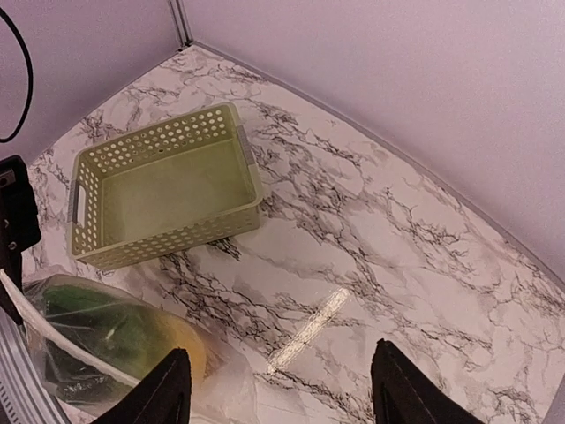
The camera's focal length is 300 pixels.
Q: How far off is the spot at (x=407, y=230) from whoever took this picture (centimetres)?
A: 44.2 centimetres
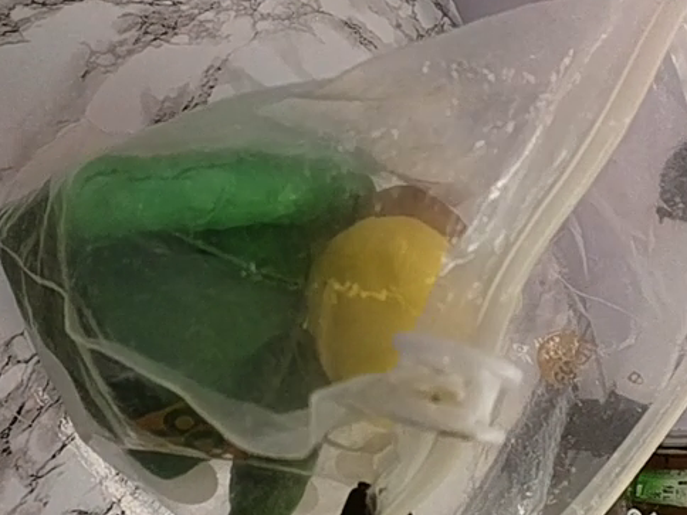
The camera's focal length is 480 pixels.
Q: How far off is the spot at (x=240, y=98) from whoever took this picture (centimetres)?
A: 29.6 centimetres
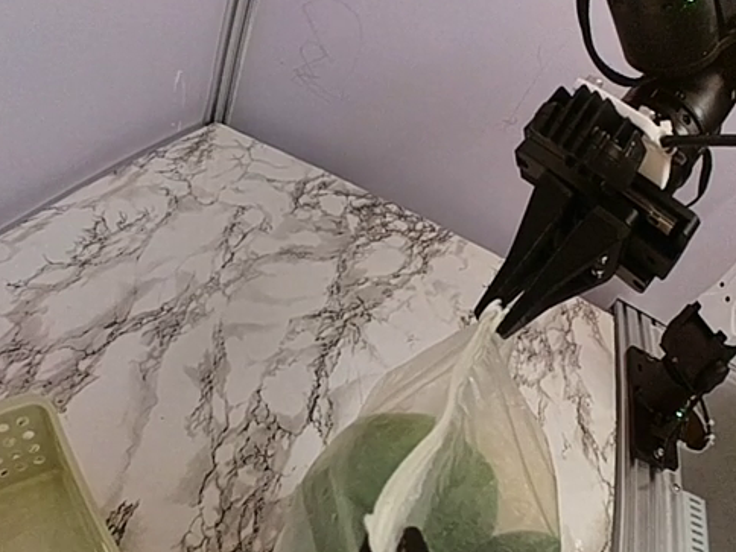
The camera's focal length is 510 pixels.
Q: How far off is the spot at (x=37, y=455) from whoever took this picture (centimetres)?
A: 29.1 centimetres
